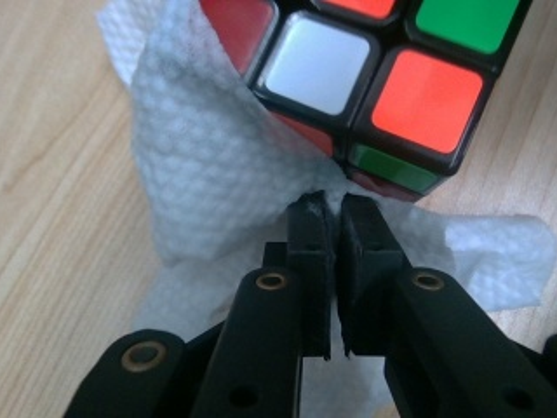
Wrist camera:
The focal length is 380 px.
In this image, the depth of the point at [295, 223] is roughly 7.2 centimetres.
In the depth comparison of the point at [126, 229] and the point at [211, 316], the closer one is the point at [211, 316].
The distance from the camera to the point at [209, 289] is 10.6 centimetres.
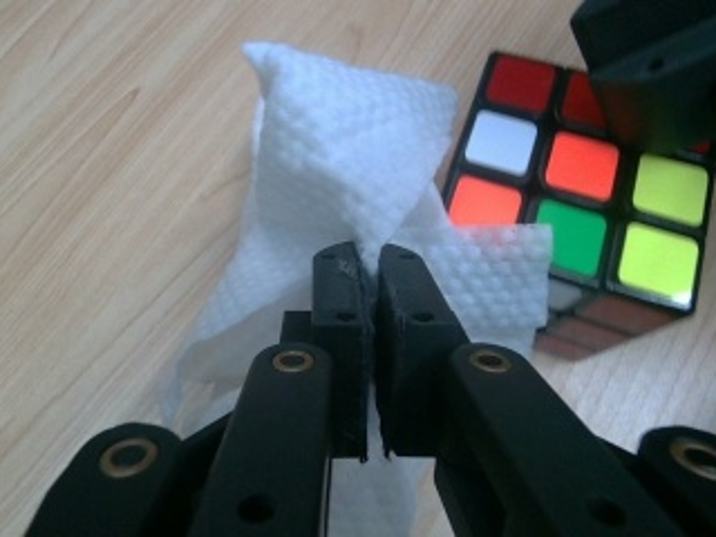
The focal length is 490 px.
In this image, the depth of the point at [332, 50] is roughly 19.9 centimetres.
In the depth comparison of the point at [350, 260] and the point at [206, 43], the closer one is the point at [350, 260].
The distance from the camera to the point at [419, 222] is 9.7 centimetres.
